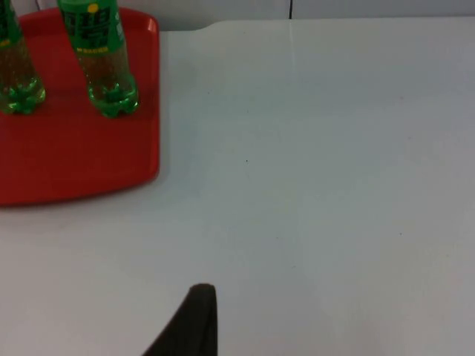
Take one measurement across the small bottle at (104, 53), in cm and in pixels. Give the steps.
Physical span: about 5.5 cm
Edge pixels: (79, 60), (126, 48)
Apparent span = sqrt((126 - 79)^2 + (60 - 48)^2) = 49 px
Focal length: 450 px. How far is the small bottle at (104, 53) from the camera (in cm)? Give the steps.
Distance = focal length * physical span / apparent span = 450 * 5.5 / 49 = 50.5 cm
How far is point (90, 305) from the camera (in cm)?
41.5
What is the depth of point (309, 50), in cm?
67.1
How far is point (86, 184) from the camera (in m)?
0.50
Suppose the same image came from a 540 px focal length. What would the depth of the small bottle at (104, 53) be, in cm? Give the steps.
Distance = focal length * physical span / apparent span = 540 * 5.5 / 49 = 60.6 cm
